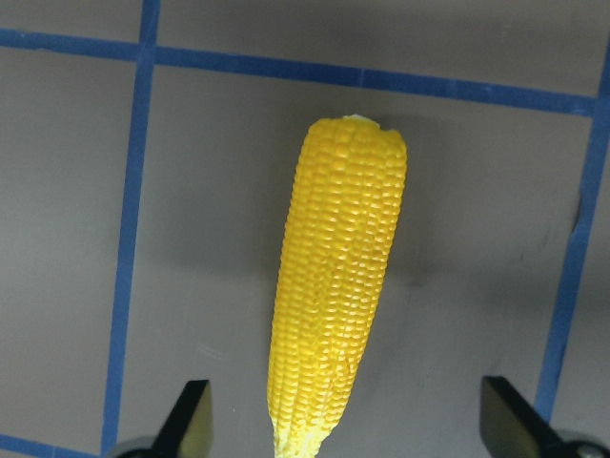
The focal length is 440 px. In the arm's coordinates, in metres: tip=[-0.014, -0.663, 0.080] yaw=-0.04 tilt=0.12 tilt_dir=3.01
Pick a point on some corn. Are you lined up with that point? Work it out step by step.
Corn: pixel (338, 306)
Going straight down, the gripper lands at: (346, 348)
Error right in the image ≈ -0.004 m
Error up in the image ≈ 0.020 m
Image right, in the arm's axes = (cos(yaw), sin(yaw)) = (cos(-0.04), sin(-0.04)) = (0.999, -0.040)
Image up, in the arm's axes = (-sin(yaw), cos(yaw)) = (0.040, 0.999)
Move = error right × image right + error up × image up = -0.004 × (0.999, -0.040) + 0.020 × (0.040, 0.999) = (-0.003, 0.020) m
New position = tip + move = (-0.014, -0.663) + (-0.003, 0.020) = (-0.017, -0.643) m
Distance to move = √((-0.003)² + 0.020²) = 0.02022 m
Lined up (within 0.02 m)? 0.02022 ≥ 0.02, so no
